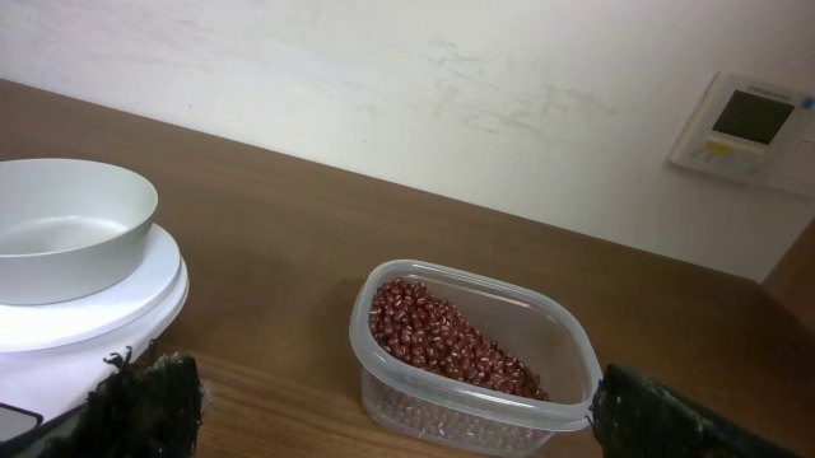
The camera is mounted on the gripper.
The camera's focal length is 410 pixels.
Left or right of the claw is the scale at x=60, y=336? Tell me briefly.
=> Should be left.
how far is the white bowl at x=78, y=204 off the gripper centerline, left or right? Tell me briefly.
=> It comes to 25 centimetres left.
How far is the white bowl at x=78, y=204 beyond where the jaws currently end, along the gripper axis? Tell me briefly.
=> Looks like 21 centimetres.
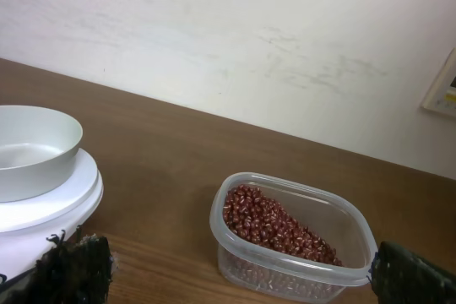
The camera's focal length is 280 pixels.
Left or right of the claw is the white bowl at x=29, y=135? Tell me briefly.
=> Should be left.
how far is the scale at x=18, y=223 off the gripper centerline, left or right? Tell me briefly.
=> It comes to 20 centimetres left.
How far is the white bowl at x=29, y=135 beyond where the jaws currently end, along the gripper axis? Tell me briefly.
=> Looks like 21 centimetres.
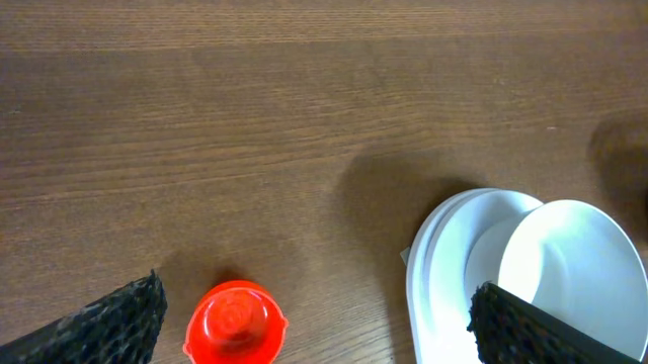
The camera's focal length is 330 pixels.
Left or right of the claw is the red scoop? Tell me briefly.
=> Should be left.
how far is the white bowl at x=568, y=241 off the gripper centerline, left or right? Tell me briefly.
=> It comes to 18 centimetres right.
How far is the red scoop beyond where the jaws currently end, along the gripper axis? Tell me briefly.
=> Looks like 9 centimetres.
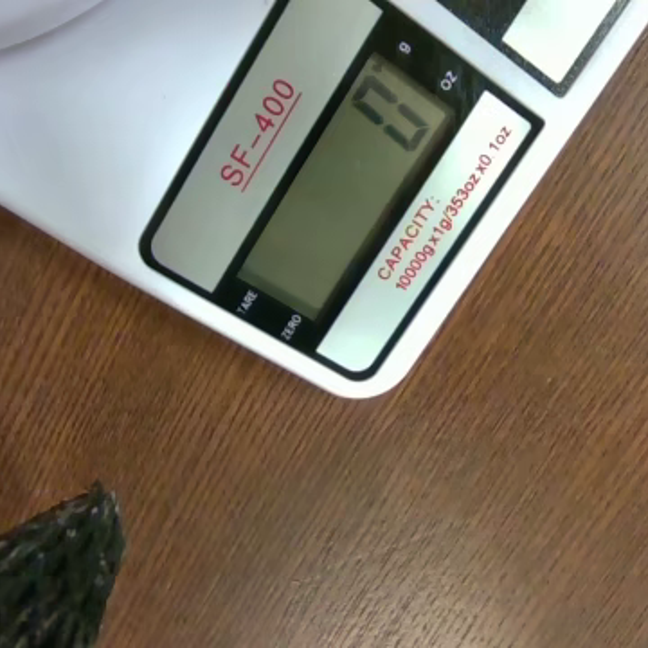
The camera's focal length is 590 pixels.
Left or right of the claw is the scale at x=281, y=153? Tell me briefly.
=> Should be left.
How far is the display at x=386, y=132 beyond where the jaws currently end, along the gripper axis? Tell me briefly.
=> Looks like 5 centimetres.
